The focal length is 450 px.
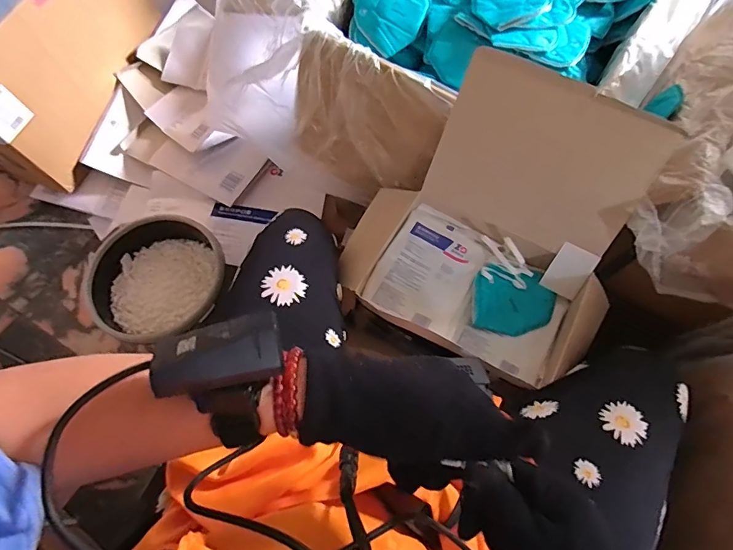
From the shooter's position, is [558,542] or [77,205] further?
[77,205]

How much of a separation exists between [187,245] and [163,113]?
0.446 meters

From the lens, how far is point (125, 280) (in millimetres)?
861

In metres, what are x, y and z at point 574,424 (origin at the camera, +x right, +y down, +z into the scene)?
(0.210, 0.151, 0.449)

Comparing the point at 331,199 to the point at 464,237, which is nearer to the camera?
the point at 464,237

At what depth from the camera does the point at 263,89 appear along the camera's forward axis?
664 mm

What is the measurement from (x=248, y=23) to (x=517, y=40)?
40.7 cm

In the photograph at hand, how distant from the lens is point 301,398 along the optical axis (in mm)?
268

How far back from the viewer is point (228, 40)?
72.0cm

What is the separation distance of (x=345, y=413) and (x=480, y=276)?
1.317 ft

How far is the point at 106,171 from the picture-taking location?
3.646 ft

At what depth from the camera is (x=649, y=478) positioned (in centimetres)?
42.1

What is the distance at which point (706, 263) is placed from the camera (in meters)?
0.527

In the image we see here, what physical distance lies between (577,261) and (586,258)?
1.2 cm

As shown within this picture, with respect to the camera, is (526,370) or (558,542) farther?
(526,370)

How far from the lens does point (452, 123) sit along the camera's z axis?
0.579 m

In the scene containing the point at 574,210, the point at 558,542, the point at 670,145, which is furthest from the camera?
the point at 574,210

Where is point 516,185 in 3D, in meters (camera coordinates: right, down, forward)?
(0.200, -0.119, 0.592)

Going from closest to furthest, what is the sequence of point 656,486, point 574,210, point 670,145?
point 656,486
point 670,145
point 574,210

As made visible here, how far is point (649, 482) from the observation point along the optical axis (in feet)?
1.378

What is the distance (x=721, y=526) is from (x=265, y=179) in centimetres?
99.0

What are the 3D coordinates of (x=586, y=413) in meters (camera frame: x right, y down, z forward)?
(0.225, 0.141, 0.456)

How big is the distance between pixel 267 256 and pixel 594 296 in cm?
42.7
